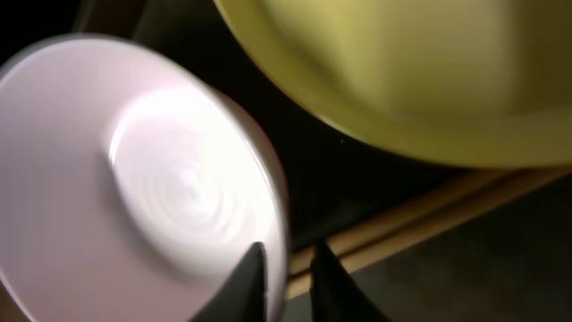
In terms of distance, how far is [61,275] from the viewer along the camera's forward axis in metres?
0.124

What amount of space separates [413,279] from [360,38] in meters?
0.099

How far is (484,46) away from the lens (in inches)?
3.80

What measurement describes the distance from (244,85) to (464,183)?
0.094m

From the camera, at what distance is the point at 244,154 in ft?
0.393

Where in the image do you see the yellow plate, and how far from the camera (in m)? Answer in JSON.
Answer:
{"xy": [403, 72], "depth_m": 0.104}

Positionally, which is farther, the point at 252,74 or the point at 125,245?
the point at 125,245

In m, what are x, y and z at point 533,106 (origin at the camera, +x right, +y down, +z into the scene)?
(0.083, -0.018, 0.095)

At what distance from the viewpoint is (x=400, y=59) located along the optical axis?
0.339 feet

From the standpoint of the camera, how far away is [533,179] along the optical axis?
4.01 inches

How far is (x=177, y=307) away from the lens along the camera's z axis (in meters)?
0.131

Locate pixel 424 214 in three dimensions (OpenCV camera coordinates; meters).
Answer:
(0.055, 0.021, 0.114)

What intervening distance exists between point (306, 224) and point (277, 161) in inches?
1.22

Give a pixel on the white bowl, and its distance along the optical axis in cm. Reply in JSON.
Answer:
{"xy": [134, 179], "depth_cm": 14.1}

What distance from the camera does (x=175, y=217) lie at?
0.139 meters

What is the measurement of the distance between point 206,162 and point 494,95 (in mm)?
112

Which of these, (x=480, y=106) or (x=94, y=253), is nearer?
(x=480, y=106)

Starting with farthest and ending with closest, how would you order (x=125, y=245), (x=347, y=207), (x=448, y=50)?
(x=125, y=245)
(x=347, y=207)
(x=448, y=50)

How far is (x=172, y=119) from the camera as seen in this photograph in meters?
0.125

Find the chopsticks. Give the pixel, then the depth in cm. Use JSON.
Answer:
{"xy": [429, 219], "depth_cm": 11.3}
